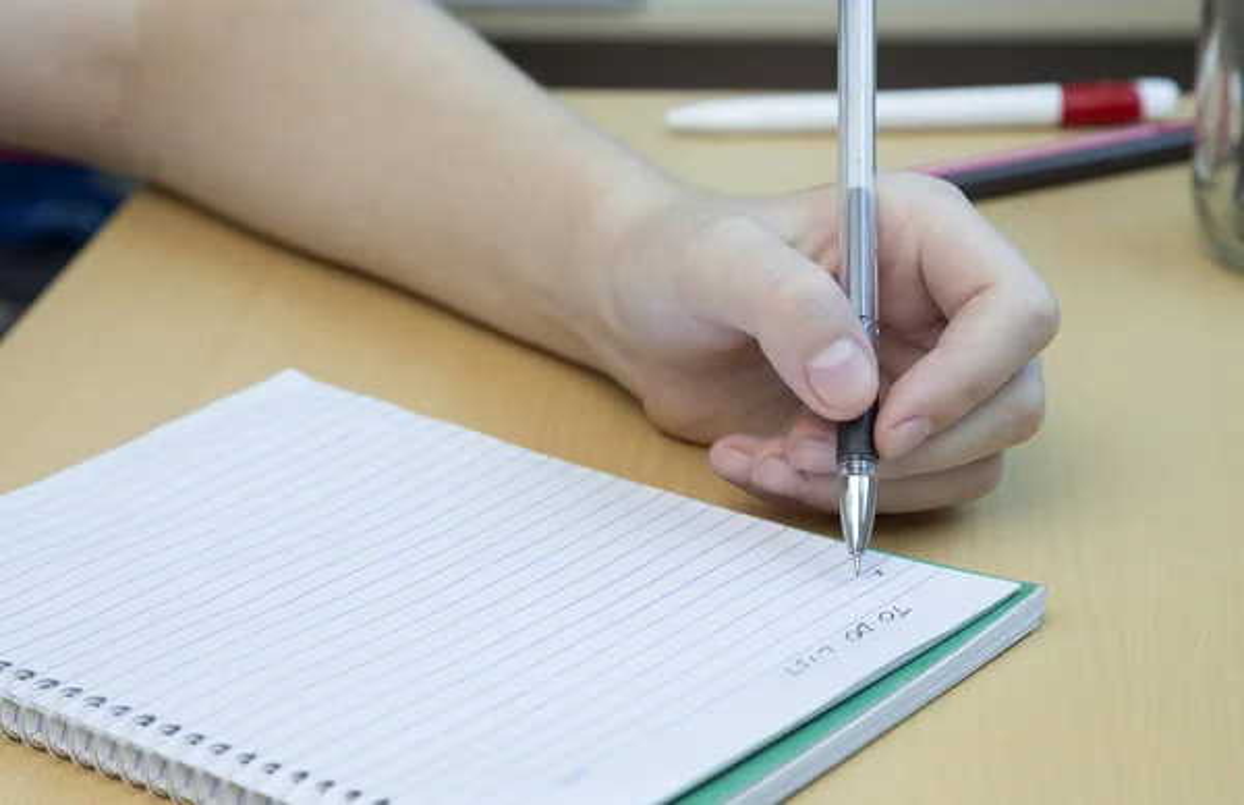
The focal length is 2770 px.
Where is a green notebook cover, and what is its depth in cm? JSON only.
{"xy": [844, 708], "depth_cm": 51.1}
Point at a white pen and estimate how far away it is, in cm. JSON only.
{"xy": [944, 108], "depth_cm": 79.7}
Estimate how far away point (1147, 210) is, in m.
0.748
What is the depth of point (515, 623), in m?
0.534
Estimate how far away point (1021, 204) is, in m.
0.756
